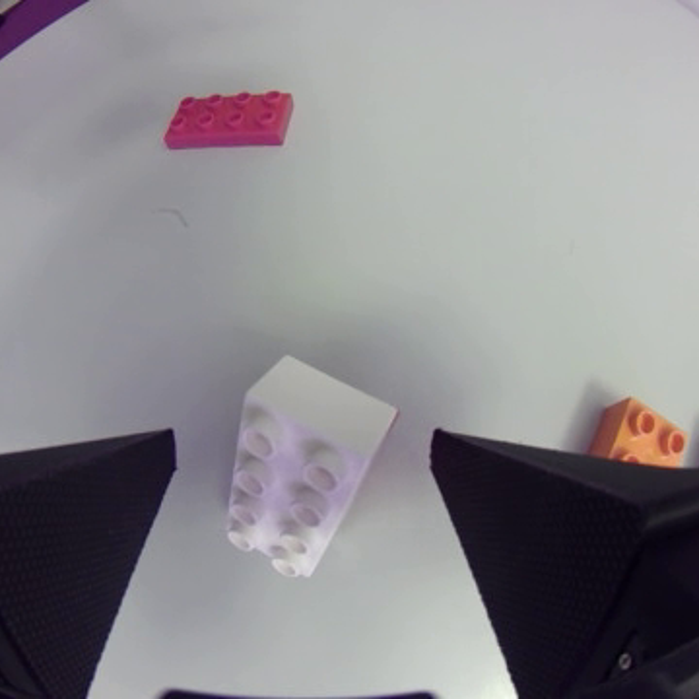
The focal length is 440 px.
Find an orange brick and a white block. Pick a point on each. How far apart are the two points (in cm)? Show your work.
Orange brick: pixel (639, 437), depth: about 11.4 cm
White block: pixel (315, 426), depth: about 9.7 cm
Difference across the image: about 10.9 cm
Depth difference = 11.4 - 9.7 = 1.7 cm
Total distance = sqrt(difference across the image^2 + depth difference^2) = sqrt(10.9^2 + 1.7^2) = 11.0 cm
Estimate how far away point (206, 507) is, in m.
0.15
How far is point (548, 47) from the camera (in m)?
0.21
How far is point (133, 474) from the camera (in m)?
0.09
